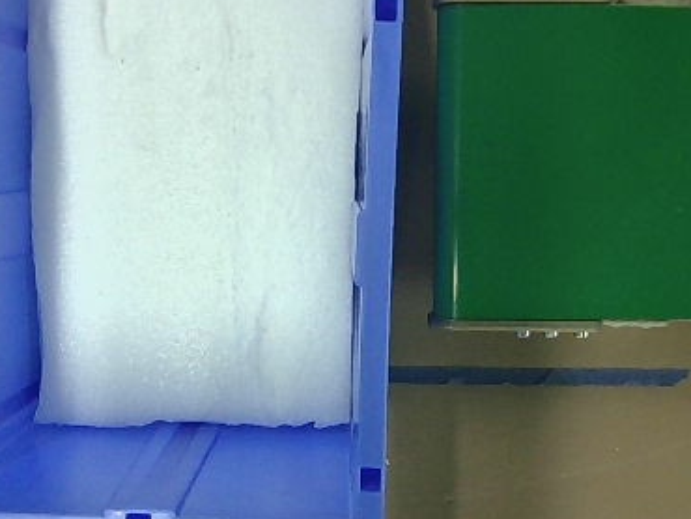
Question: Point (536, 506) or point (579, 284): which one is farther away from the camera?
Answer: Point (536, 506).

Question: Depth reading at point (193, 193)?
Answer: 0.444 meters.

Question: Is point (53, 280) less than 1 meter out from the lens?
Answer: Yes.

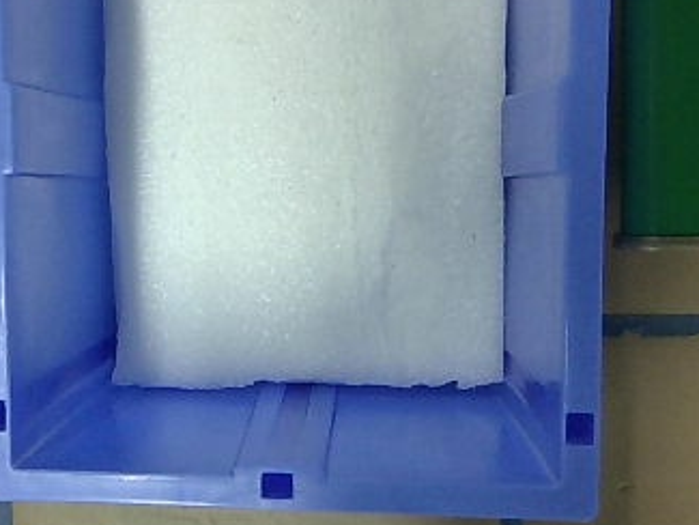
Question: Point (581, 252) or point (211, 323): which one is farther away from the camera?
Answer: Point (211, 323).

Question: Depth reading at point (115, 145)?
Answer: 0.414 meters.

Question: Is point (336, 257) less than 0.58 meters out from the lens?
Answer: Yes.

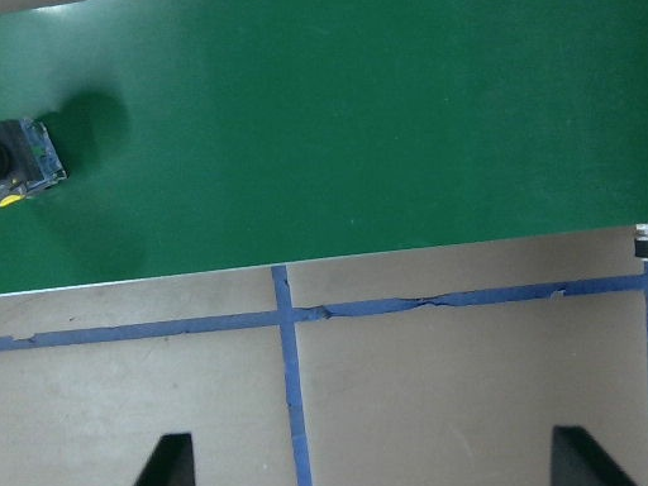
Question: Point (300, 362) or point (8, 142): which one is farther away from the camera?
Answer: Point (300, 362).

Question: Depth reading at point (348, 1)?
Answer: 0.291 meters.

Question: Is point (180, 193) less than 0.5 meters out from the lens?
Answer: Yes.

